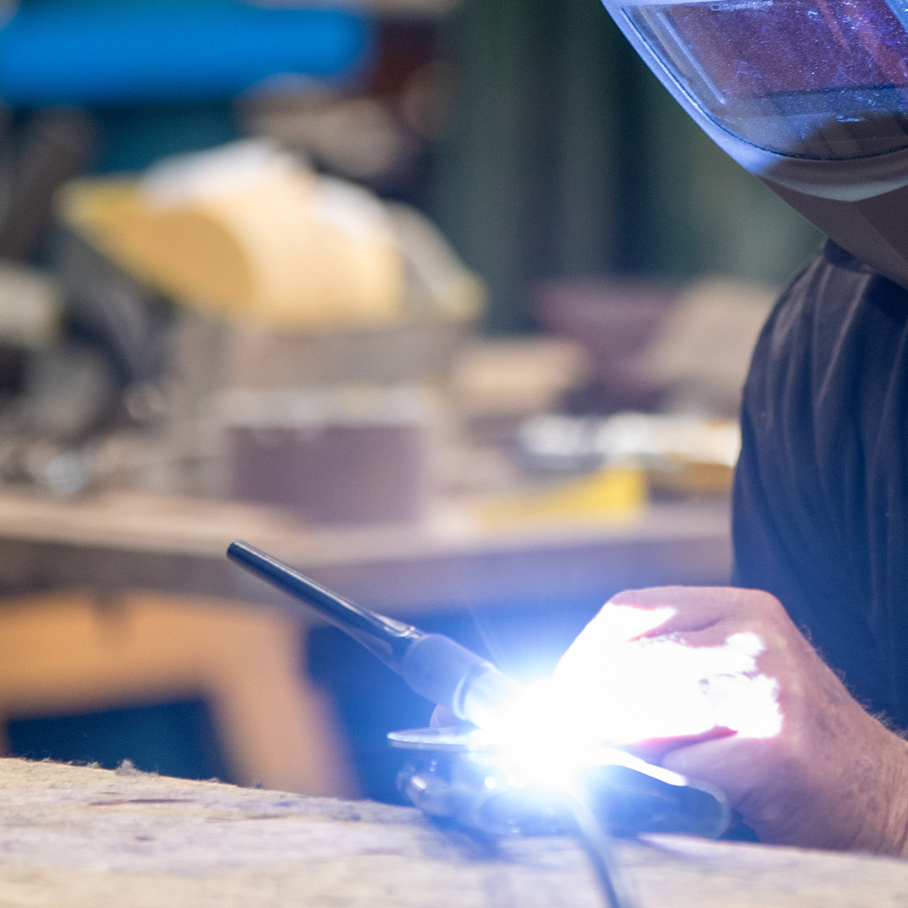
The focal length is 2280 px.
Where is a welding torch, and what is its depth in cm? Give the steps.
Pixel: (397, 645)
Opposite edges: (229, 548), (507, 706)
Span in the image = √((507 − 229)² + (706 − 548)²) = 320 px
True span ≈ 11.5 cm
Distance = focal length × true span / span in the image = 2280 × 11.5 / 320 = 81.9 cm
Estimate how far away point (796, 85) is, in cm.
95.0
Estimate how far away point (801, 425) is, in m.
1.142
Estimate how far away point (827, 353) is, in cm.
113.7
